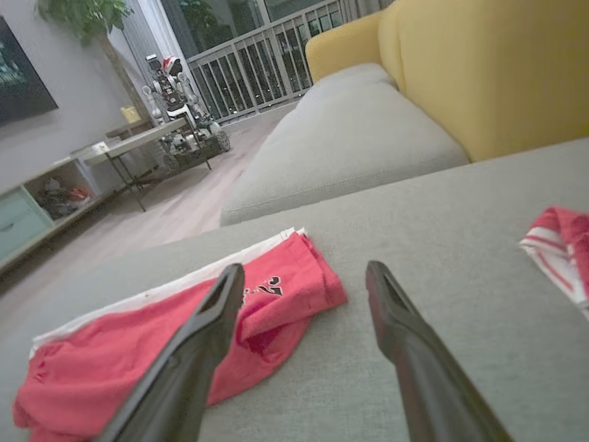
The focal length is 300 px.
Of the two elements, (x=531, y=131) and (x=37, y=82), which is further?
(x=37, y=82)

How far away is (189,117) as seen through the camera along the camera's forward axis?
2956mm

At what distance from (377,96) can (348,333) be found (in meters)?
1.10

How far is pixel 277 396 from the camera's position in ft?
0.67

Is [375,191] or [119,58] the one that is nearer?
[375,191]

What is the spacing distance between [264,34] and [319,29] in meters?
0.67

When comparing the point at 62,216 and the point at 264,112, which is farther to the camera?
the point at 264,112

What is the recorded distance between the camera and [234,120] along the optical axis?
426.8 cm

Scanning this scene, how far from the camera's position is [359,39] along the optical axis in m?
2.53

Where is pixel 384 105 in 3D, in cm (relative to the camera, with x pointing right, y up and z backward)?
(28.8, 36.6, -98.6)

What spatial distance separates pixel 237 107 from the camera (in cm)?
421.1

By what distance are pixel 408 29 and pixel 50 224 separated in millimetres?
2419

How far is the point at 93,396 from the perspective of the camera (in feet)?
0.70

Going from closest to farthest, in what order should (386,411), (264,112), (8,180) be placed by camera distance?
1. (386,411)
2. (8,180)
3. (264,112)

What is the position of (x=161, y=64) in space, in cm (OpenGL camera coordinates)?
(-122.0, 143.2, -289.7)

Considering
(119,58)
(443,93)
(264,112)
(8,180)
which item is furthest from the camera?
(264,112)

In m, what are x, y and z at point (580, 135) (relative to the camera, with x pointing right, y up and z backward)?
(0.477, 0.144, -0.492)

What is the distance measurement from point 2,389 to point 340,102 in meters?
1.25

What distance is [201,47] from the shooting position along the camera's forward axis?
3964mm

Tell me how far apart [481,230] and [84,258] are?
2.11 meters

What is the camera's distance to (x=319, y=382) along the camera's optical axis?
0.20 metres

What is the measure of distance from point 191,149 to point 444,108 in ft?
9.09

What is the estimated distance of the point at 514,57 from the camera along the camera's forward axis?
18.57 inches
